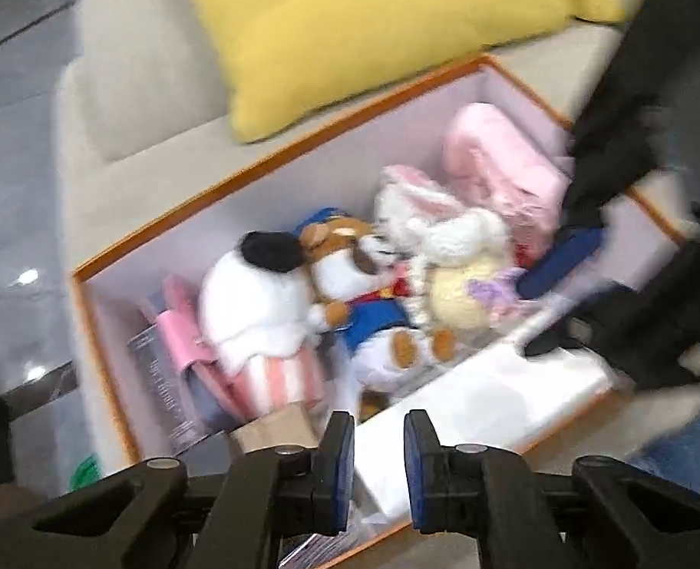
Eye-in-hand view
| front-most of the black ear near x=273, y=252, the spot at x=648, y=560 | spot at x=648, y=560 |
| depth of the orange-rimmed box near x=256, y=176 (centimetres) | 35 |
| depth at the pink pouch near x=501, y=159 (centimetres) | 35 |
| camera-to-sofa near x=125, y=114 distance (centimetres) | 57 |
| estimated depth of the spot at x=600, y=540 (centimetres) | 8 |
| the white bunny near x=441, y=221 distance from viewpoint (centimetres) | 35 |
